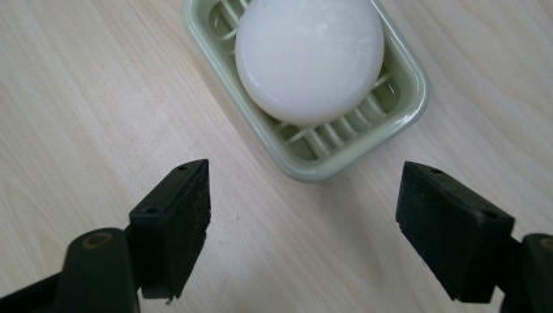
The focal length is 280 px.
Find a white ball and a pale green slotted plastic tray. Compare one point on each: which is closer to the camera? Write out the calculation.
White ball: pixel (309, 42), depth: about 11.7 cm
Pale green slotted plastic tray: pixel (313, 151), depth: about 16.2 cm
Comparison: 11.7 < 16.2
Closer to the camera: white ball
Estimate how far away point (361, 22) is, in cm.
11.6
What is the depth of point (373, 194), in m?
0.168
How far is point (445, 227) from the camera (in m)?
0.075
